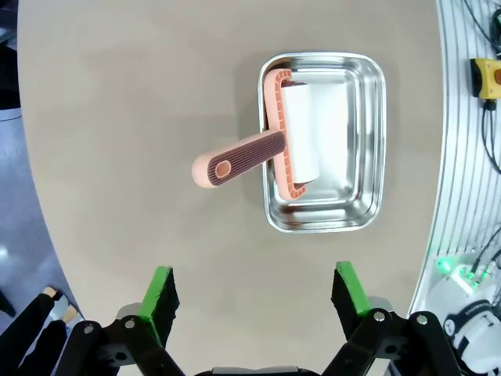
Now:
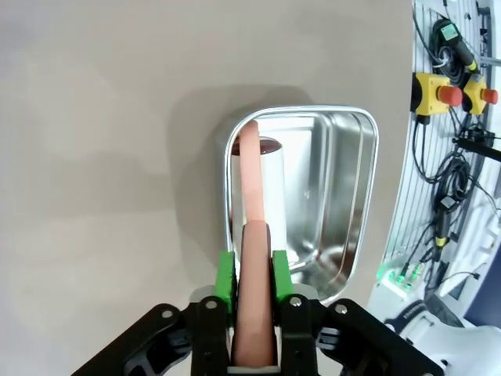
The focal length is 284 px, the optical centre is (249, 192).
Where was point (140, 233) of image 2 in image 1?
[214, 152]
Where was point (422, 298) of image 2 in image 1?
[490, 300]
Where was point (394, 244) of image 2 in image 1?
[468, 237]
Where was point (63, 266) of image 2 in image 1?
[156, 172]
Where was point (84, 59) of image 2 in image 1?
[183, 37]
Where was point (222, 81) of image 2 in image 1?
[272, 49]
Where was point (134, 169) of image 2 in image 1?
[213, 105]
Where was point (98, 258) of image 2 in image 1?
[182, 168]
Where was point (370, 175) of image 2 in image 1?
[382, 112]
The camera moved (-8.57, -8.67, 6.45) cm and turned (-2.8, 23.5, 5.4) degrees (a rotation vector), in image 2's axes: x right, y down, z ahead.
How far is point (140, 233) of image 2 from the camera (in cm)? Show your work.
In image 1: (214, 152)
Lens distortion: too large to triangulate
Depth ≈ 22.2 cm
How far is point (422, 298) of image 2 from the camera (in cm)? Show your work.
In image 1: (490, 300)
Lens distortion: too large to triangulate
Depth ≈ 57.9 cm
